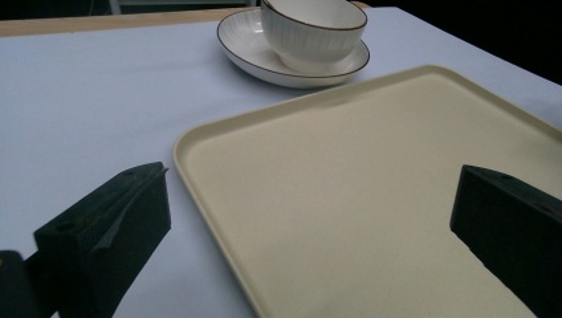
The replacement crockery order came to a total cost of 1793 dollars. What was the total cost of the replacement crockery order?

The total cost was 1793 dollars.

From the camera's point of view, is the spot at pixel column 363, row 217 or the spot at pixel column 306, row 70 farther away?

The spot at pixel column 306, row 70.

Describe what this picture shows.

A dark open gripper is above a white-covered table with a cream tray, and behind the tray is white ribbed crockery with a dark rim sitting on a matching saucer.

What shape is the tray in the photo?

The tray is rectangular with rounded corners.

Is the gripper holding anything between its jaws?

No, the gripper's jaws are open and not holding anything.

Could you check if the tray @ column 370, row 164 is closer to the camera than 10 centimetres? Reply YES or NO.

NO

